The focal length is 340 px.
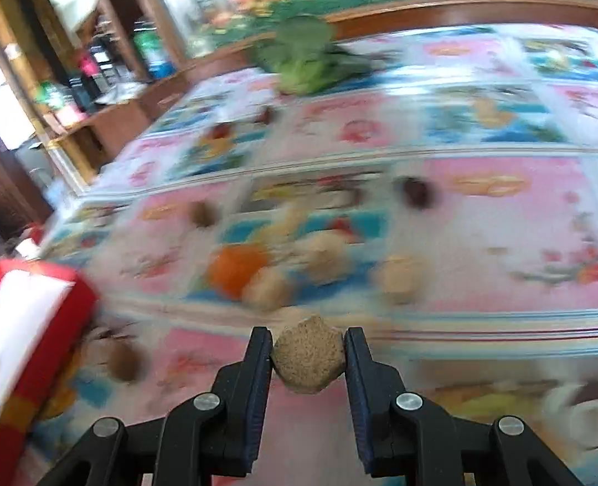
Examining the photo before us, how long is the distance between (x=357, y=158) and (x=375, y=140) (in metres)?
0.029

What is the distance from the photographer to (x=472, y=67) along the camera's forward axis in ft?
1.083

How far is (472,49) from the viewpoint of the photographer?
1.174ft

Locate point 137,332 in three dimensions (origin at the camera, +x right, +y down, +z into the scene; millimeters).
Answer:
(-110, 60, 207)

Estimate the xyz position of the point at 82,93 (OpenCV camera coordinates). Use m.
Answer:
(-1.086, -0.751, 1.341)

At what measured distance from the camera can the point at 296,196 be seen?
0.252m

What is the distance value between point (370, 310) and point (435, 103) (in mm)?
229

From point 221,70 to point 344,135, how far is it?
121.1 centimetres

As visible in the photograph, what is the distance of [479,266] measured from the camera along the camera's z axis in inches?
6.18

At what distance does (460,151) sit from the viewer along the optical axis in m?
0.226

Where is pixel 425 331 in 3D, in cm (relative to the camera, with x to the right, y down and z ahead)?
(5.7, 4.0, 14.4)

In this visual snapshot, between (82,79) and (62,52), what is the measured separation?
0.567m

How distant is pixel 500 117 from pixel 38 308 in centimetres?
46.0

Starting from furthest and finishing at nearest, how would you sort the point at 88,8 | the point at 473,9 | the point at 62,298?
1. the point at 88,8
2. the point at 473,9
3. the point at 62,298

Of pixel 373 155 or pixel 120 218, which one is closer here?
pixel 373 155

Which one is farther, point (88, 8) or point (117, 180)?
point (88, 8)

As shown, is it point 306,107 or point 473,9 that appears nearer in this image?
point 306,107

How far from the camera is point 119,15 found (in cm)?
116.4

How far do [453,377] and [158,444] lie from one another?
115 mm

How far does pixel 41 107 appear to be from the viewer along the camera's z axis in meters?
1.480

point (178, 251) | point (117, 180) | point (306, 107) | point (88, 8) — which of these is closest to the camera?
point (178, 251)

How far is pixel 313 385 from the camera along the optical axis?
0.101 meters

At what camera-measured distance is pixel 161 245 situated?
272mm
